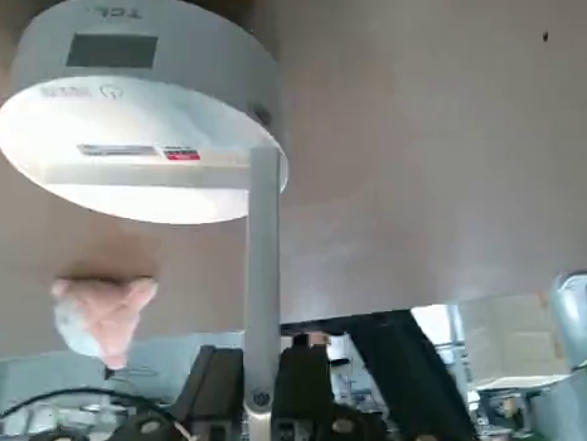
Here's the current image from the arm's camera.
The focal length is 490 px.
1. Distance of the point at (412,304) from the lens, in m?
0.62
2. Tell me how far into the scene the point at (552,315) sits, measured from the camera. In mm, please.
2149
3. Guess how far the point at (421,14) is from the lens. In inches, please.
9
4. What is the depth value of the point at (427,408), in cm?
100
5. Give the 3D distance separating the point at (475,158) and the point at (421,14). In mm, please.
136
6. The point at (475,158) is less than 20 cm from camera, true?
no
